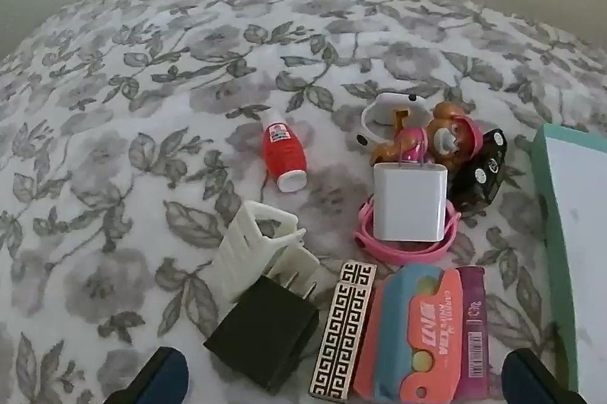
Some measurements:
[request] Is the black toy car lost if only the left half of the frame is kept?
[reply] Yes.
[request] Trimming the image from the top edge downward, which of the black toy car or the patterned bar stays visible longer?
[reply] The patterned bar.
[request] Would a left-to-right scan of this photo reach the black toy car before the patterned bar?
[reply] No.
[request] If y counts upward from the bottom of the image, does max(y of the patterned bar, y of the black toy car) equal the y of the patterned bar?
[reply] No.
